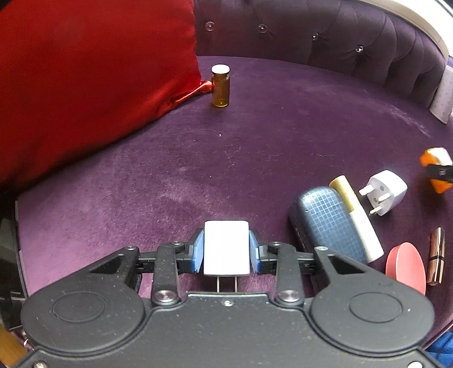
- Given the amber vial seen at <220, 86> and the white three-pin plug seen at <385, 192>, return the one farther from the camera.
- The amber vial is deeper.
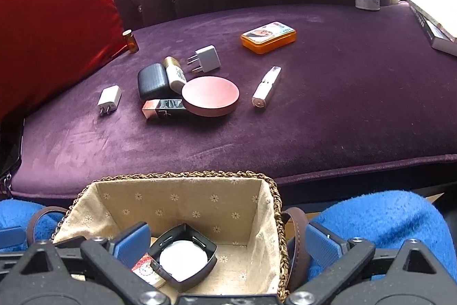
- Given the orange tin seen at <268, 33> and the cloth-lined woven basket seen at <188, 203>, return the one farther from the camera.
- The orange tin is deeper.
